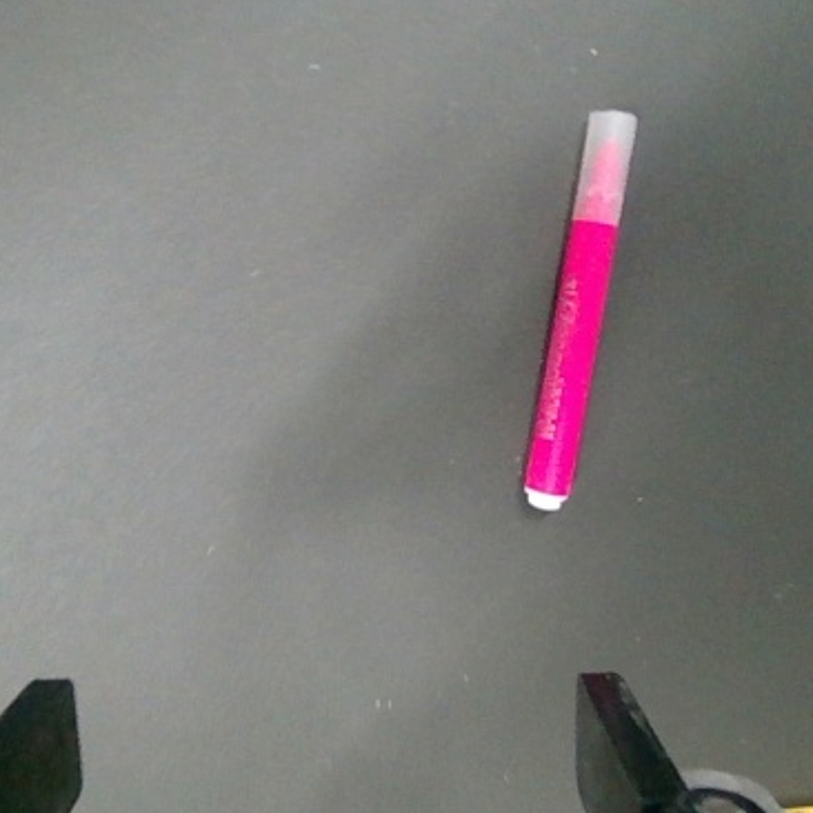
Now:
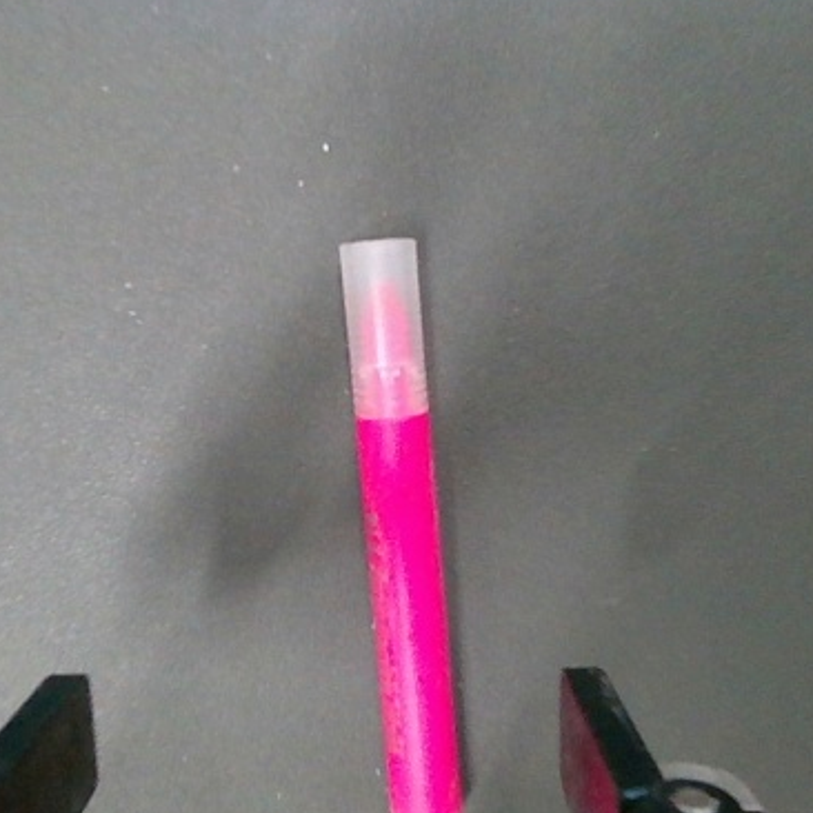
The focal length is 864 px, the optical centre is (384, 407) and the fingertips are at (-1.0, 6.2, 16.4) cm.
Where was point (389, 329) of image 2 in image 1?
[613, 168]
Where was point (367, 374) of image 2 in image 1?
[592, 192]
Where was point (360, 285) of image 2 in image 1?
[601, 136]
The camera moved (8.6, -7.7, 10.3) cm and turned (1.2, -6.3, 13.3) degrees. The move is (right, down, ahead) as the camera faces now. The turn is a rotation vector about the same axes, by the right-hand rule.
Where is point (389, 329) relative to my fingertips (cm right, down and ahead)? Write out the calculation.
In image 1: (613, 168)
Lens distortion: small
Without the rotation = (613, 168) rotated by (-1.2, 6.3, -13.3) degrees = (654, 121)
Parallax in x = 654 - 389 = 265 px
Pixels from centre = 654 - 384 = 270 px
Depth = (focal length * move right - pixels from centre * move ahead) / parallax = (864 * 8.6 - 270 * 10.3) / 265 = (7430.4 - 2781) / 265 = 4649.4 / 265 = 17.5 cm
Right of the camera = (x - centre x) * depth / focal length = (389 - 384) * 17.5 / 864 = 0.1 cm
Down from the camera = (y - centre y) * depth / focal length = (329 - 407) * 17.5 / 864 = -1.6 cm
Offset = (right, down, depth) - fingertips = (0.1, -1.6, 17.5) - (-1.0, 6.2, 16.4) = (1.1, -7.8, 1.1) cm
Between the fingers? no
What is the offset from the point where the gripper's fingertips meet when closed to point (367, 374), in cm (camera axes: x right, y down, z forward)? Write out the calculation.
In image 1: (592, 192)
Lens distortion: small
Without the rotation = (592, 192) rotated by (-1.2, 6.3, -13.3) degrees = (638, 151)
Parallax in x = 638 - 367 = 271 px
Pixels from centre = 638 - 384 = 254 px
Depth = (focal length * move right - pixels from centre * move ahead) / parallax = (864 * 8.6 - 254 * 10.3) / 271 = (7430.4 - 2616.2) / 271 = 4814.2 / 271 = 17.8 cm
Right of the camera = (x - centre x) * depth / focal length = (367 - 384) * 17.8 / 864 = -0.4 cm
Down from the camera = (y - centre y) * depth / focal length = (374 - 407) * 17.8 / 864 = -0.7 cm
Offset = (right, down, depth) - fingertips = (-0.4, -0.7, 17.8) - (-1.0, 6.2, 16.4) = (0.6, -6.9, 1.4) cm
Between the fingers? no
